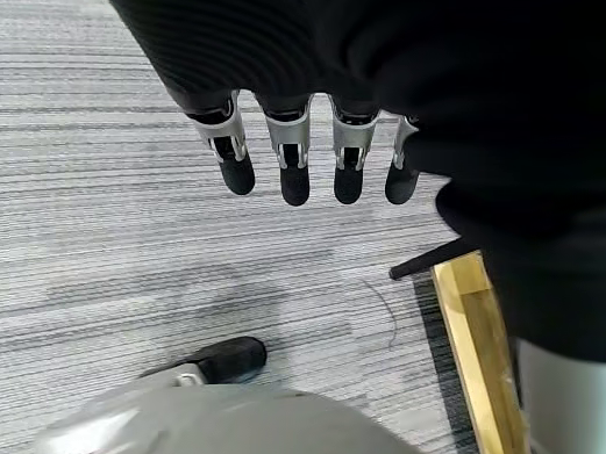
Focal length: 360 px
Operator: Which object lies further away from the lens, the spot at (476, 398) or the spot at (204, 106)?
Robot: the spot at (476, 398)
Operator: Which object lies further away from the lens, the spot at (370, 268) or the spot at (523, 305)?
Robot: the spot at (370, 268)
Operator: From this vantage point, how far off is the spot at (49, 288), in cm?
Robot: 50.2 cm
